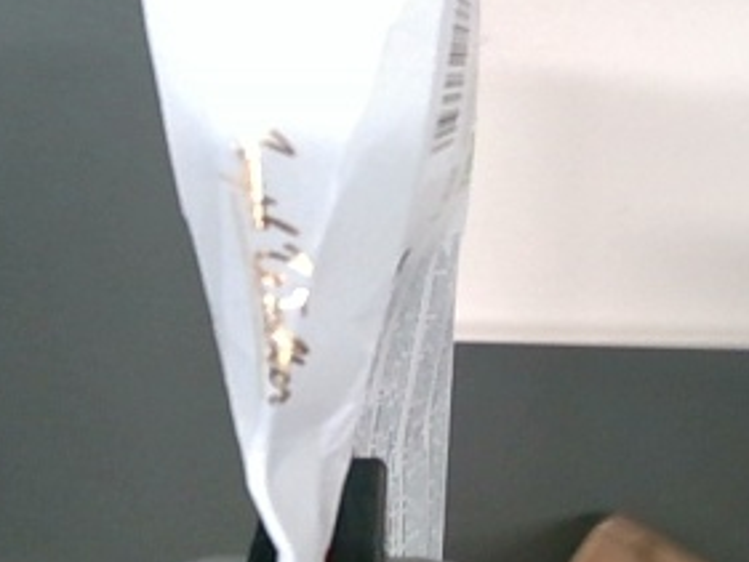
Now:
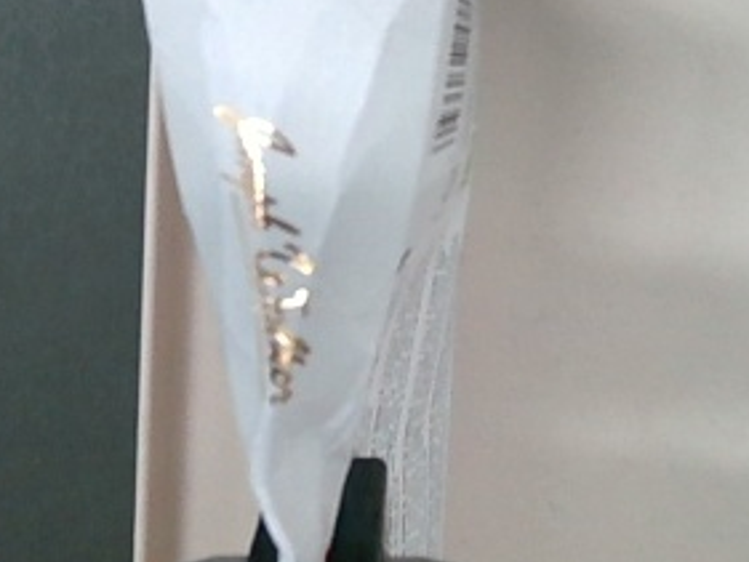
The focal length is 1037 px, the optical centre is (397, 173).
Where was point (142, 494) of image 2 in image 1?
hidden
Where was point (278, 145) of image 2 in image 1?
moved
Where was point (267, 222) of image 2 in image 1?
moved
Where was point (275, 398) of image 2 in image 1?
moved
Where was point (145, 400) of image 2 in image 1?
hidden
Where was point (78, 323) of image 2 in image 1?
hidden
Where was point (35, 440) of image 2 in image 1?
hidden
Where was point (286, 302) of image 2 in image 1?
moved
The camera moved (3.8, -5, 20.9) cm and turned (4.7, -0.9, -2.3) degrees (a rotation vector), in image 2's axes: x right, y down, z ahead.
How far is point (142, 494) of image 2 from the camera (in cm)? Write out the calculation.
Same point in image 1: hidden, so can't triangulate
Estimated depth ≈ 25.3 cm
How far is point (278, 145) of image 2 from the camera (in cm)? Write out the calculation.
Same point in image 1: it moved, so can't triangulate
Estimated depth ≈ 11.9 cm
